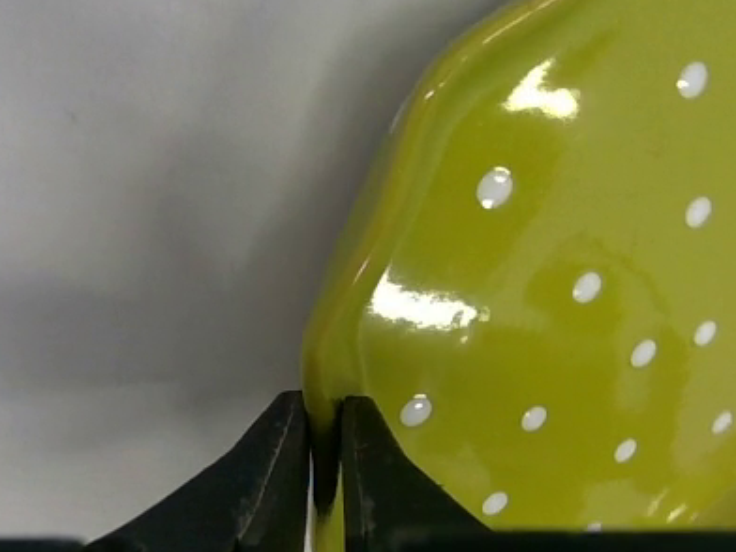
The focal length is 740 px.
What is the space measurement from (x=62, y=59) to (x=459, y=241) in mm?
77

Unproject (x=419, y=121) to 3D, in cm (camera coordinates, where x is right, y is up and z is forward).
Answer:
(0.9, 2.6, 12.6)

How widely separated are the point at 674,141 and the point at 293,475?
10.6 centimetres

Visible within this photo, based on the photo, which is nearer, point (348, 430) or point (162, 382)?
point (348, 430)

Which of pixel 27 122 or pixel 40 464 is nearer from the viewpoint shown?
pixel 27 122

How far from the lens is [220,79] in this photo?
0.125m

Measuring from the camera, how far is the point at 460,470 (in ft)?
0.567

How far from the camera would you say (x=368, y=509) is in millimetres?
85

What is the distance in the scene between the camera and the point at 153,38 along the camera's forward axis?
0.119 m

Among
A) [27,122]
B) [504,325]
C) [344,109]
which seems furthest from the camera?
[504,325]

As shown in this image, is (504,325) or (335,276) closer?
(335,276)

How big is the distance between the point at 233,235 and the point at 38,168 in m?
0.035

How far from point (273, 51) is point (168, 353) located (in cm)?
6.0

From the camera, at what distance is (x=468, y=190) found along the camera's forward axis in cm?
14.3

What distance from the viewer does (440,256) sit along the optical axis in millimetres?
146

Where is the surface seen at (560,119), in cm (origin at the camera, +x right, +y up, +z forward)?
(3.7, 3.0, 14.4)

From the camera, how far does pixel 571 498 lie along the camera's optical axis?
7.66 inches

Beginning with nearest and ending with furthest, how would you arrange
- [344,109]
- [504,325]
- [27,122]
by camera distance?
[27,122]
[344,109]
[504,325]

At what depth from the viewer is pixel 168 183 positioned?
0.129 metres

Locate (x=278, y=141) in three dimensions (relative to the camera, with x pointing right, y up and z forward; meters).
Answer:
(-0.016, 0.024, 0.134)

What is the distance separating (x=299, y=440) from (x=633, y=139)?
0.299ft

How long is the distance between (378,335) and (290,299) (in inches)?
0.75

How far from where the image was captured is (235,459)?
0.104 m
